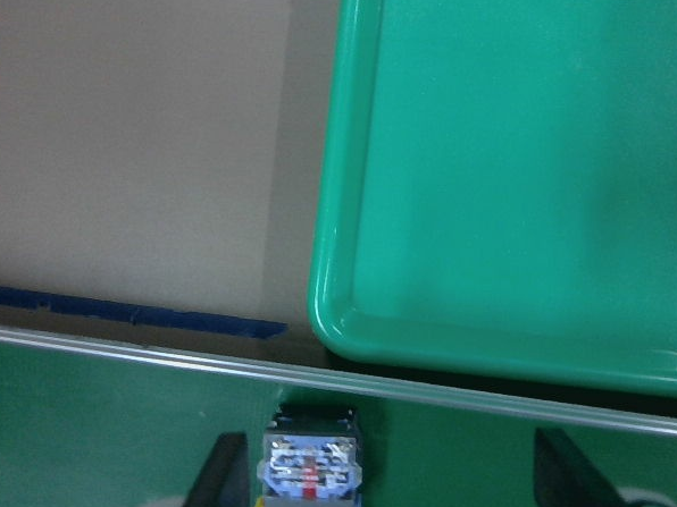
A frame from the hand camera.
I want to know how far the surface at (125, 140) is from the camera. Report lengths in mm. about 291 mm
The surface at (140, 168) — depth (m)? about 0.291 m
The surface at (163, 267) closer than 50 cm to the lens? yes
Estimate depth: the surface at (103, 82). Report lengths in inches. about 11.5 in
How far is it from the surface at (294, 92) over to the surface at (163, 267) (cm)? about 11.9 cm
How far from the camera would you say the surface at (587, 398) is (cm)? about 26.2 cm
